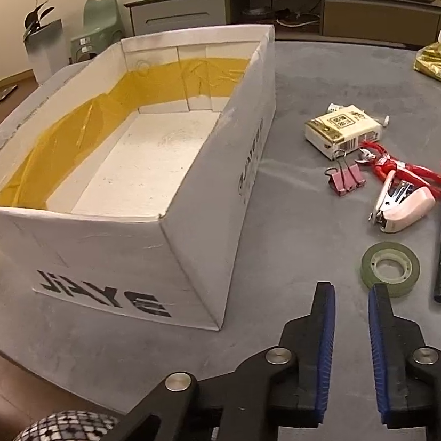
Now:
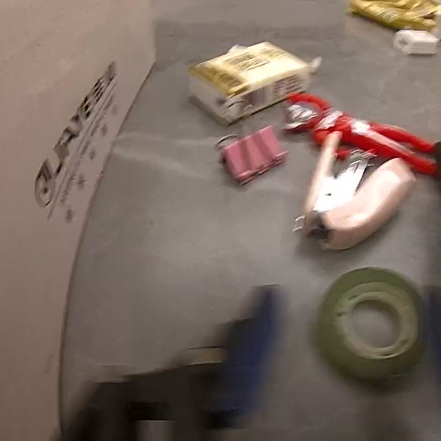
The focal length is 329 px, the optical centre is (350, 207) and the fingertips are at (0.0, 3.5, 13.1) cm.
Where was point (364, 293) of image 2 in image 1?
[385, 255]
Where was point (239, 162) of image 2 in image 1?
[338, 183]
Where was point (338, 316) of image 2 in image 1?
[372, 264]
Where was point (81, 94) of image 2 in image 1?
[252, 139]
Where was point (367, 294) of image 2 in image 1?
[387, 256]
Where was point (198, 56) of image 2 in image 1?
[306, 109]
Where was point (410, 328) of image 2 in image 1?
[407, 272]
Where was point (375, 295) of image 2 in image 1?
[391, 256]
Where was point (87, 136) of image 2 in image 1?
[252, 161]
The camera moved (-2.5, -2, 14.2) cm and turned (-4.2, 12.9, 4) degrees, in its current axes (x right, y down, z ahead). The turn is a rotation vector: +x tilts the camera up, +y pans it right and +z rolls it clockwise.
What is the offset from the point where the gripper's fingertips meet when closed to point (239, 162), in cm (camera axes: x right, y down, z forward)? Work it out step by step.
Same point in image 1: (338, 183)
Lens distortion: too large to triangulate
Estimated depth ≈ 16.7 cm
Right of the camera ≈ -5.9 cm
Down from the camera ≈ -2.4 cm
Offset = (right, down, depth) − fingertips = (-5.9, -2.4, 16.7) − (0.0, 3.5, 13.1) = (-5.9, -5.9, 3.6) cm
Between the fingers? no
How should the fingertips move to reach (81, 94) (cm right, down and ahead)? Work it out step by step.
Same point in image 1: (252, 139)
Lens distortion: too large to triangulate
Estimated depth ≈ 11.2 cm
Right of the camera ≈ -13.0 cm
Down from the camera ≈ -5.5 cm
Offset = (right, down, depth) − fingertips = (-13.0, -5.5, 11.2) − (0.0, 3.5, 13.1) = (-13.0, -9.0, -1.9) cm
Between the fingers? no
